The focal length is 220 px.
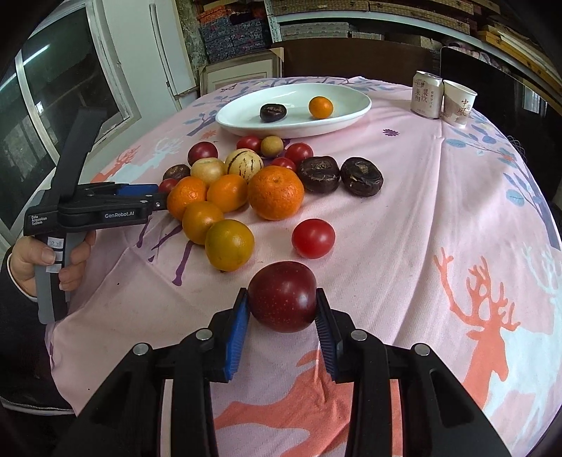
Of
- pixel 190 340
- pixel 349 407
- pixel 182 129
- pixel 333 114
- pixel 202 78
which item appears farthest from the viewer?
pixel 202 78

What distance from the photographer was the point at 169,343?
0.130 metres

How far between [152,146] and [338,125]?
0.370 metres

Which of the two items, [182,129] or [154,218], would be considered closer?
[154,218]

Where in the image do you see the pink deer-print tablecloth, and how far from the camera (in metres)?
(438, 218), 0.159 metres

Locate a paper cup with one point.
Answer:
(458, 104)

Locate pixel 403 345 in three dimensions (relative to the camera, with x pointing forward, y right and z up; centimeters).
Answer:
(10.8, 7.5, -6.5)

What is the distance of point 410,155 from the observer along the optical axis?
22.3 cm

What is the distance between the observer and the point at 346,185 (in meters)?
0.189

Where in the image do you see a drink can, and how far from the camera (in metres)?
(426,94), 0.263 metres

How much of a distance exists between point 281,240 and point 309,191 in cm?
6.3

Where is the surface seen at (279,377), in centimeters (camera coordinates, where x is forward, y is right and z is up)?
(11.0, -0.2, -8.1)

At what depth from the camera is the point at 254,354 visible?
12.1cm

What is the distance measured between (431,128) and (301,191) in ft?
0.958

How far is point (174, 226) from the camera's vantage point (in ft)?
0.682

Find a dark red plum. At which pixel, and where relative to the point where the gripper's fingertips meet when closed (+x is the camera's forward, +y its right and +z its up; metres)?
(281, 297), offset (-0.029, -0.001, 0.009)

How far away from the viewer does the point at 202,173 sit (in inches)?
8.07

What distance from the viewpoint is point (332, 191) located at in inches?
7.90

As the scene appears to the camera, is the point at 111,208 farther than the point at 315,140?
No

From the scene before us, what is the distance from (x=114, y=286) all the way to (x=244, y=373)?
16.3cm

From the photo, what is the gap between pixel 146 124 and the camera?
104.7 cm
